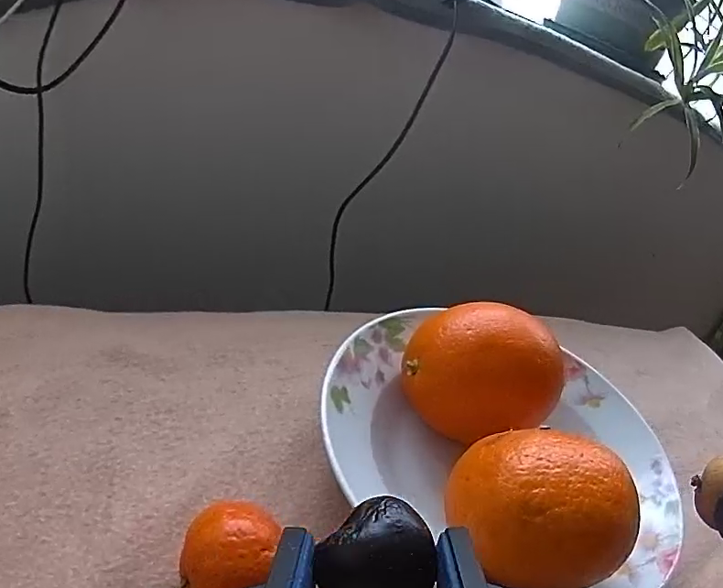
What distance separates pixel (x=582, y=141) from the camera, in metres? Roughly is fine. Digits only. 0.49
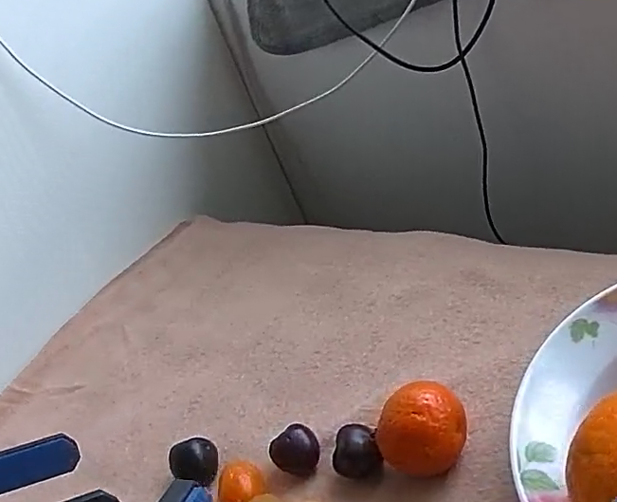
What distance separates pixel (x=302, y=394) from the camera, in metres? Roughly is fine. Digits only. 0.32
